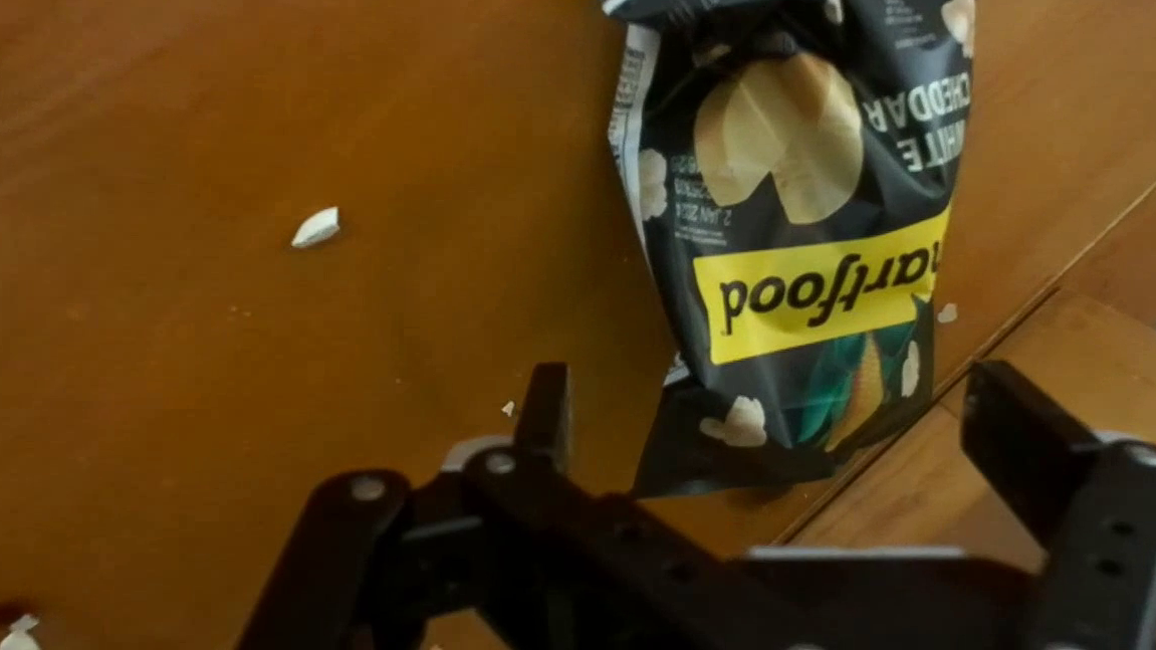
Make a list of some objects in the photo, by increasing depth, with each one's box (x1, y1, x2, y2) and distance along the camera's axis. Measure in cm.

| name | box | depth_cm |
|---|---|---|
| white popcorn piece | [291, 207, 339, 248] | 17.8 |
| white popcorn piece | [639, 150, 668, 222] | 18.7 |
| white popcorn piece | [699, 396, 767, 448] | 21.2 |
| white popcorn piece | [901, 341, 920, 398] | 23.0 |

